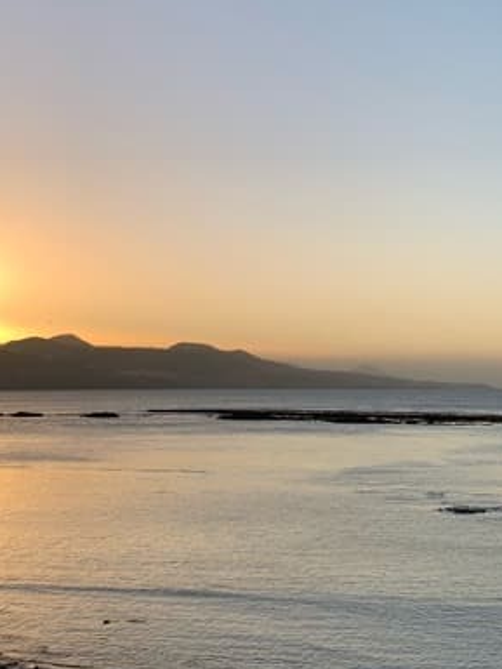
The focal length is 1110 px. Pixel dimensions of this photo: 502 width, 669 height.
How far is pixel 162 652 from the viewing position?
29898 millimetres

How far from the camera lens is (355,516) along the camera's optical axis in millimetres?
62681

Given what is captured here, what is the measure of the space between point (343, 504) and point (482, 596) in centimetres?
2928

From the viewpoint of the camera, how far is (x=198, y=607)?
36.7m

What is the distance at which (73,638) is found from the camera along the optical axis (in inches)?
1232

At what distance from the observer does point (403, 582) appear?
4241 cm

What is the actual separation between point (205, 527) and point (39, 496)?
18.9m

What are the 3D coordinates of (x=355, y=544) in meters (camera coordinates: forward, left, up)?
(52.37, -4.69, -9.61)

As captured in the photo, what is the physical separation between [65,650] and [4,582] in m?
12.1

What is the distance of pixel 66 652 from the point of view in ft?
96.5

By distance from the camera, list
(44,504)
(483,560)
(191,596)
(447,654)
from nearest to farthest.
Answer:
(447,654) < (191,596) < (483,560) < (44,504)

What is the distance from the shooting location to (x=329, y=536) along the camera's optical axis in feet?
181

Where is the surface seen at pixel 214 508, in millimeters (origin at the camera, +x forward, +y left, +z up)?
(66482, 2223, -10213)

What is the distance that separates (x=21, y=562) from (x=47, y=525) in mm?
11967

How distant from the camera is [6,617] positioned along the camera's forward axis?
34.2 m

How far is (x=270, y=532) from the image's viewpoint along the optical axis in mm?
56076

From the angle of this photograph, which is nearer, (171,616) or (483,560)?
(171,616)

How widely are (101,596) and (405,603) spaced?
10.2m

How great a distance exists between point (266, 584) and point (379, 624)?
24.1 ft

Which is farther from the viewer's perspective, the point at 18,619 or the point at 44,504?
the point at 44,504

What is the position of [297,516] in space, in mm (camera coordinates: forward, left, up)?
(62812, -2504, -10060)

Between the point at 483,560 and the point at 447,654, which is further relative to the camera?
the point at 483,560

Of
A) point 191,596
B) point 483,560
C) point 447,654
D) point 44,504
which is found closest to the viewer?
point 447,654
